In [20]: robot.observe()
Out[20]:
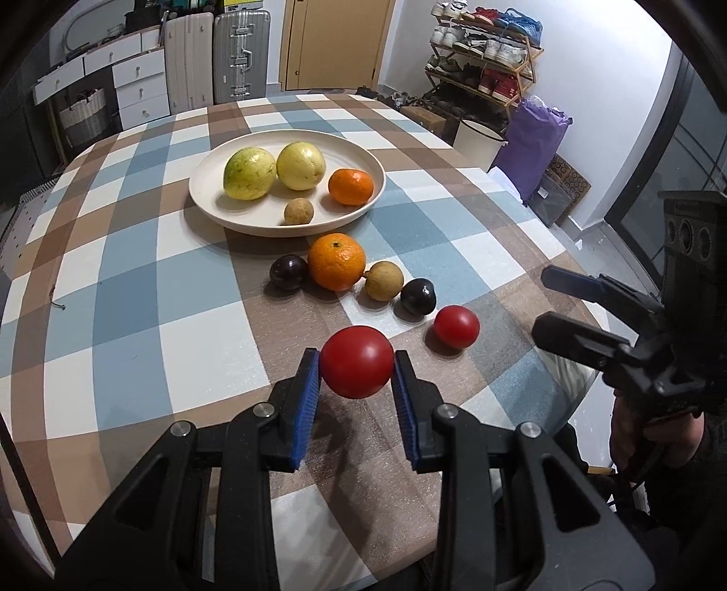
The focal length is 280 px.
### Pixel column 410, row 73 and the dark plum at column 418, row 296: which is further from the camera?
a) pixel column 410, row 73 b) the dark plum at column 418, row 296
a

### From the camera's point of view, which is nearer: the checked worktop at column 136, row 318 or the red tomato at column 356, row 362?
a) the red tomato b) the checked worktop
a

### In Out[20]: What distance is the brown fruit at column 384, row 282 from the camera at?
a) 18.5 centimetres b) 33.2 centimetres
a

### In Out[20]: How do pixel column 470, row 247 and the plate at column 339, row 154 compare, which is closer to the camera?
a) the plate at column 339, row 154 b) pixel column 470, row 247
b

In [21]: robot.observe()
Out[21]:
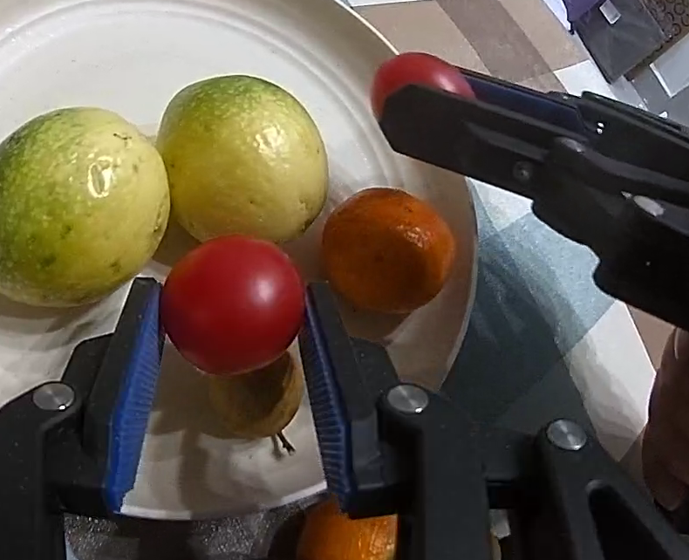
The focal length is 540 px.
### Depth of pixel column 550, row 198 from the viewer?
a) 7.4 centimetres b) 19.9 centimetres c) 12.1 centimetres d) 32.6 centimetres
c

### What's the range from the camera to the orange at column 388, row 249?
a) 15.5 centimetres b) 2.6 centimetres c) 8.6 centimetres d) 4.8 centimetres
a

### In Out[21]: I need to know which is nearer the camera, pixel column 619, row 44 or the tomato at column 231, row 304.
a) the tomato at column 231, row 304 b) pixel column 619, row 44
a

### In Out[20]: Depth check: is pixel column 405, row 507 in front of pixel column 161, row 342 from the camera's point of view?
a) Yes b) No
a

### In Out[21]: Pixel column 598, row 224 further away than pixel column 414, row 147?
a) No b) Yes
a

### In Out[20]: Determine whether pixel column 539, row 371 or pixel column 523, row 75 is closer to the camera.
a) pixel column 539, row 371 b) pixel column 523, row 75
a

